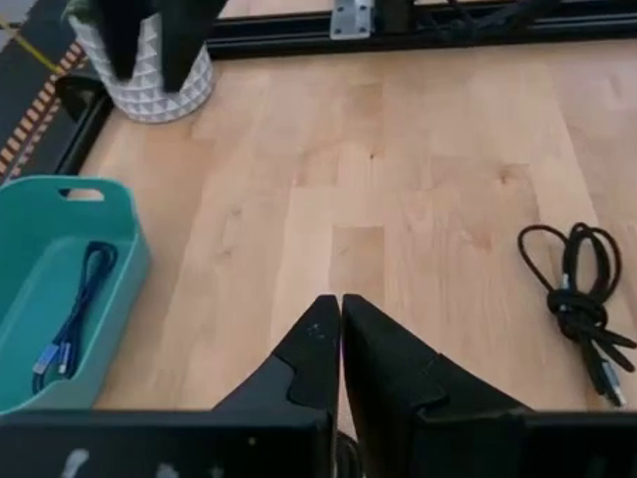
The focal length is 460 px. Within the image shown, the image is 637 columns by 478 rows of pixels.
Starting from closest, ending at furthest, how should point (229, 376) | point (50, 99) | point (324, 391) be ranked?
point (324, 391), point (229, 376), point (50, 99)

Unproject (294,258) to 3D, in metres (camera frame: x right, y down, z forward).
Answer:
(-0.022, 0.018, 0.419)

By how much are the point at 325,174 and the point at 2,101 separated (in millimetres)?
2275

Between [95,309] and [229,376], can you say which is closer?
[229,376]

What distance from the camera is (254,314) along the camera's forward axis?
387 millimetres

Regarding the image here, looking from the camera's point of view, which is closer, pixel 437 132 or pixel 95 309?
pixel 95 309

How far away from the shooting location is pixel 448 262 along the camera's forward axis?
0.401 meters

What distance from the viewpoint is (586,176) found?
443 millimetres

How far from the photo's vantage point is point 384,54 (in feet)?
1.925

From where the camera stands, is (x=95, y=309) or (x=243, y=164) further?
(x=243, y=164)

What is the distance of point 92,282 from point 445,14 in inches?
20.75

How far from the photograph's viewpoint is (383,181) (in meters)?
0.462

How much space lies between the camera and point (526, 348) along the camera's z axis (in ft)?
1.146

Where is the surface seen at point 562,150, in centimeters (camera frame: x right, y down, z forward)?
(24.2, -8.7, 46.4)

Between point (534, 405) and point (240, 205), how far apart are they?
0.306 meters

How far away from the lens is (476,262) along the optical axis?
398 millimetres

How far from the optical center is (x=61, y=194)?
1.350 ft

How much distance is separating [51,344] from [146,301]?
82 mm

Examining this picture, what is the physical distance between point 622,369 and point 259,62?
516 mm

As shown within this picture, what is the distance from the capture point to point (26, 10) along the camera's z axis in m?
2.652

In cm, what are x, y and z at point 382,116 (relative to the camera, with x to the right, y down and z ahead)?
(7.1, -13.7, 52.0)

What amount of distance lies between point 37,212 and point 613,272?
50.8cm

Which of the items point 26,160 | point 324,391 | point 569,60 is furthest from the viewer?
point 26,160
